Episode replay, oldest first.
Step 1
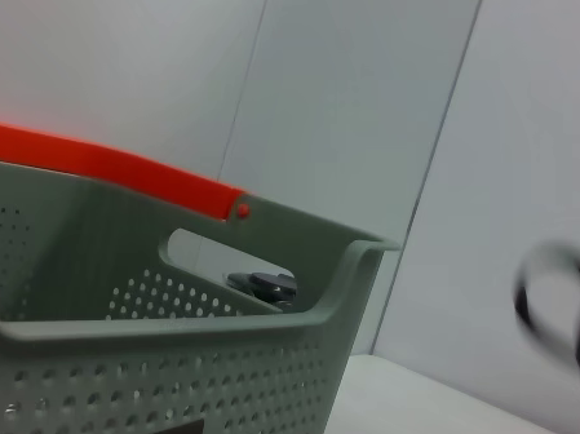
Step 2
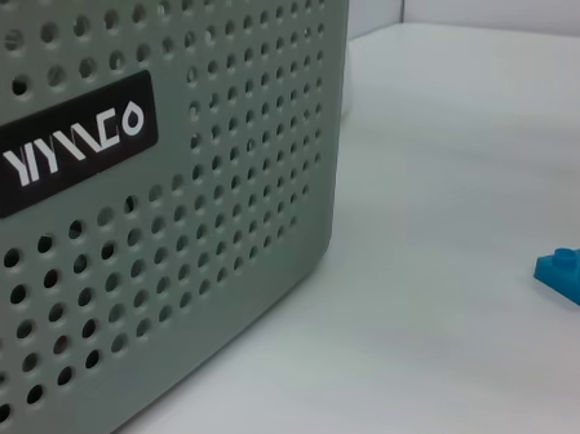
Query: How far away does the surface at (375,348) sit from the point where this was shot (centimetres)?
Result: 30.1 cm
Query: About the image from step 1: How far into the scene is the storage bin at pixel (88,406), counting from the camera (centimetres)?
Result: 25.7 cm
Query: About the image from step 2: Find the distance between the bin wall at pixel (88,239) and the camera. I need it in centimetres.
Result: 21.0 cm
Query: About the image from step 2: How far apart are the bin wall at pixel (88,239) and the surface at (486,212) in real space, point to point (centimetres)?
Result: 26.1 cm
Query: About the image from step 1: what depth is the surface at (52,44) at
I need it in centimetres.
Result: 51.7 cm
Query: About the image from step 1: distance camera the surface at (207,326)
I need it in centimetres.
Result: 28.7 cm
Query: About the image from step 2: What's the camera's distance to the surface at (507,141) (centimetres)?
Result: 52.3 cm
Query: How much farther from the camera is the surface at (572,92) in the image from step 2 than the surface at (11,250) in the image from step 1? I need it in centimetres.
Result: 11.3 cm
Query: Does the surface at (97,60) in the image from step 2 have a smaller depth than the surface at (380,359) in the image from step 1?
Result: yes
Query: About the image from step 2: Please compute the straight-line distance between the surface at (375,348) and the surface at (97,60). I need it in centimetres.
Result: 15.9 cm
